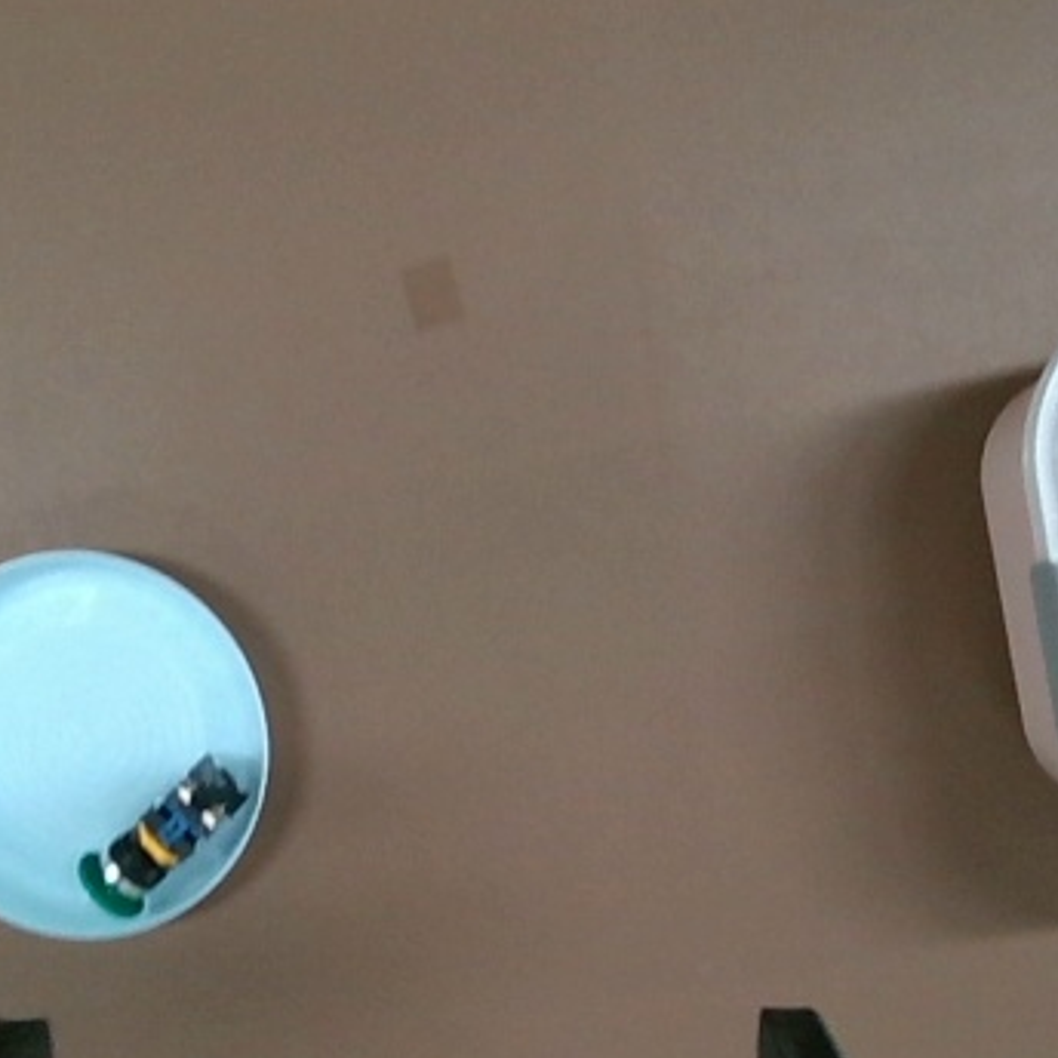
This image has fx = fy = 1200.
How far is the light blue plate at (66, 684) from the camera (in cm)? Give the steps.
True span ≈ 18.5 cm
Edges: (78, 552), (78, 939)
Span in pixels = 939 − 552 = 387 px
Depth = focal length × true span / span in pixels = 1200 × 18.5 / 387 = 57.4 cm
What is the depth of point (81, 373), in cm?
56.9
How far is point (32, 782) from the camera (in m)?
0.58
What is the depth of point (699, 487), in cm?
54.9
